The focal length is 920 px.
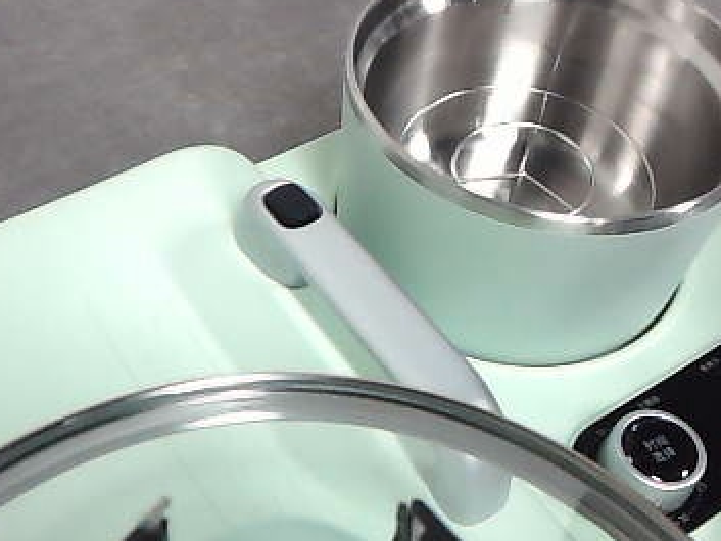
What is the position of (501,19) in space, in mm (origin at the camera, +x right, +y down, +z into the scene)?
(61, -109, 417)

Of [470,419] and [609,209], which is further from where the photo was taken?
[609,209]

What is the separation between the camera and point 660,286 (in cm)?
37.3

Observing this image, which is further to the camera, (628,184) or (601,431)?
(628,184)

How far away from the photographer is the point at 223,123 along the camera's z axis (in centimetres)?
54.5

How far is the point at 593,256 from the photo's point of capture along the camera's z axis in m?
0.33

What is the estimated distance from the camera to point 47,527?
10.83 inches

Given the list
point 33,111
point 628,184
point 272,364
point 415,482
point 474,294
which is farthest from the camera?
point 33,111

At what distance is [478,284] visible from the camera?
352mm

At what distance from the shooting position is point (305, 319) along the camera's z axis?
34.8 cm

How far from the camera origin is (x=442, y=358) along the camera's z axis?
0.29 m

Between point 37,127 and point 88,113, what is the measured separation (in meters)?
0.03

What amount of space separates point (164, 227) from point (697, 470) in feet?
0.72

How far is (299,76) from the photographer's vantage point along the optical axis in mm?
576

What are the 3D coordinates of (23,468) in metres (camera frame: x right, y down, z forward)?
(-0.061, 0.036, 0.163)

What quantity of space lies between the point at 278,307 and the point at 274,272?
1.5cm

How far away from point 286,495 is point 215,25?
400 millimetres

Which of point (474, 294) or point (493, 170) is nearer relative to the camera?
point (474, 294)

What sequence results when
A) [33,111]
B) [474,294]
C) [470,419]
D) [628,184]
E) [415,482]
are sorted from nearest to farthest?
[470,419]
[415,482]
[474,294]
[628,184]
[33,111]

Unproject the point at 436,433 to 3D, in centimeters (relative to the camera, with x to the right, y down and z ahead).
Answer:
(1.5, 3.2, 18.2)

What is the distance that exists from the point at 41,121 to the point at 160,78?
0.08 meters

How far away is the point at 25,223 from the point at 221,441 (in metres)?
0.14

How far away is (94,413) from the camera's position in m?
0.17
